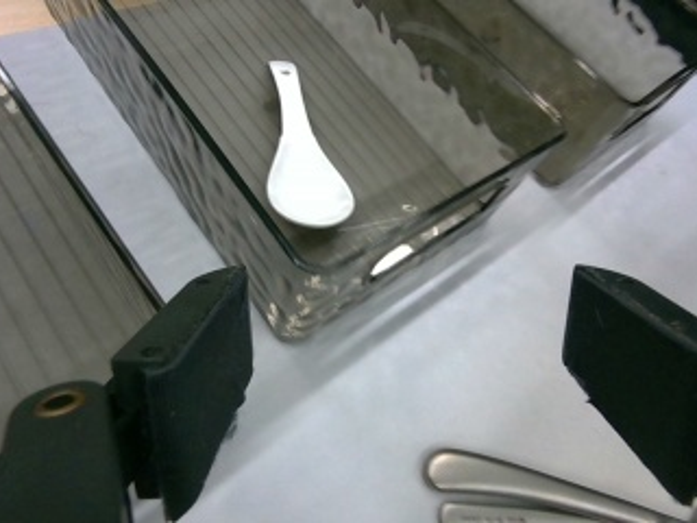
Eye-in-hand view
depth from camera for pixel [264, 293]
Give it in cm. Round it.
approximately 20cm
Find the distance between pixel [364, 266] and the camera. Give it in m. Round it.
approximately 0.18m
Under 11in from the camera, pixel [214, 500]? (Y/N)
Y
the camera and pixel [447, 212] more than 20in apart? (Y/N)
N
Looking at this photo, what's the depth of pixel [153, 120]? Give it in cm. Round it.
approximately 21cm
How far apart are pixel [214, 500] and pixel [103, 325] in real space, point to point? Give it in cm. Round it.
approximately 9cm
